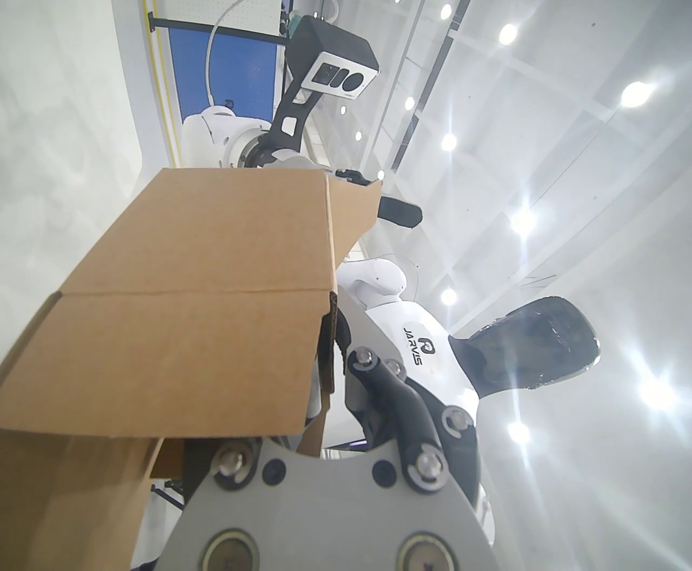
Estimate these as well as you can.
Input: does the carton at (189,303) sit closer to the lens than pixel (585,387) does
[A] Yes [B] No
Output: [A]
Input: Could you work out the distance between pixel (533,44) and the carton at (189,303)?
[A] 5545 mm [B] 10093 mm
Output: [A]
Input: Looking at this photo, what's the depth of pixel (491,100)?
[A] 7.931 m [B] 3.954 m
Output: [B]
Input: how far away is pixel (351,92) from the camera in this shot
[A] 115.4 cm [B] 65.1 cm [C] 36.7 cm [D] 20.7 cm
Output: [D]
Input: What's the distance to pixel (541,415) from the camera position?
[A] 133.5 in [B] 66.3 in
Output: [A]
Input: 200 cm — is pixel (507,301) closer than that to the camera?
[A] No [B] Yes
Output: [A]
